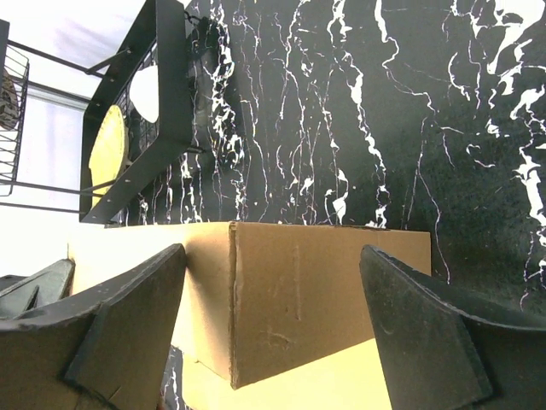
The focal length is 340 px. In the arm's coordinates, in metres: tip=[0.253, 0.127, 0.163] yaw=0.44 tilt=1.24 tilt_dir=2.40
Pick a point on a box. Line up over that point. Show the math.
Box: at (274, 302)
Where the gripper would land: (272, 252)
Offset right in the picture ≈ 0.009 m
Offset up in the picture ≈ -0.021 m
Picture right, in the arm's axes = (cos(yaw), sin(yaw)) = (cos(0.44), sin(0.44)) = (0.905, 0.426)
Picture up, in the arm's axes = (-sin(yaw), cos(yaw)) = (-0.426, 0.905)
Move = offset right × picture right + offset up × picture up = 0.009 × (0.905, 0.426) + (-0.021) × (-0.426, 0.905) = (0.017, -0.015) m
Target = tip + move = (0.253, 0.127) + (0.017, -0.015) = (0.270, 0.112) m
Distance to move = √(0.017² + (-0.015)²) = 0.023 m
Lined up before the move (within 0.02 m)? 0.023 ≥ 0.02, so no
